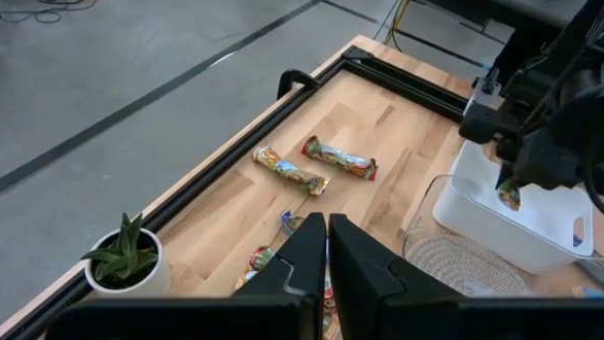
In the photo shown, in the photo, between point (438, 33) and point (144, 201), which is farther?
point (438, 33)

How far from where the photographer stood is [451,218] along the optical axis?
0.505 metres

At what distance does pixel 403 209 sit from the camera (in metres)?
0.537

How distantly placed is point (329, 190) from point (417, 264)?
6.65 inches

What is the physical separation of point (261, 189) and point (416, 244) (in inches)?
9.67

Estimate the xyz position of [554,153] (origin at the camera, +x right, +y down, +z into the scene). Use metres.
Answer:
(0.259, -0.017, 0.343)

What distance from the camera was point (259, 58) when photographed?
229.5 centimetres

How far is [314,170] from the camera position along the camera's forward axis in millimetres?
561

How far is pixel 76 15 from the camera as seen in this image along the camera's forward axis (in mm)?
2318

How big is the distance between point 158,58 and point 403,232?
6.964 feet

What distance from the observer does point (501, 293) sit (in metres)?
0.458

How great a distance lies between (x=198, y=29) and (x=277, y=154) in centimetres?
223.5

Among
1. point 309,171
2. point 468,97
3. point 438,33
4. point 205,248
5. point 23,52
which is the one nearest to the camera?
point 205,248

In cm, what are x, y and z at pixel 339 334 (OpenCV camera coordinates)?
(4.4, 19.6, 39.7)

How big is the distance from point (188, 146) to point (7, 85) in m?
1.111

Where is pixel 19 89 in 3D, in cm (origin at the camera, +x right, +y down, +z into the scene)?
(-155.0, -44.2, 177.7)

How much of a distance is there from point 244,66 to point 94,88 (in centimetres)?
90.0

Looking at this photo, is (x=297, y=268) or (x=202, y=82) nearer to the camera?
(x=297, y=268)

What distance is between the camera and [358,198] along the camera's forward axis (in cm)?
53.7

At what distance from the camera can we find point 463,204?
475mm

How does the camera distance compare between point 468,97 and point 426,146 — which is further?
point 468,97

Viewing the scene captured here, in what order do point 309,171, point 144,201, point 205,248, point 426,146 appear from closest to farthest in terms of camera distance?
1. point 205,248
2. point 309,171
3. point 426,146
4. point 144,201

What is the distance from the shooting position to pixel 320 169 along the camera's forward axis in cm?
56.4
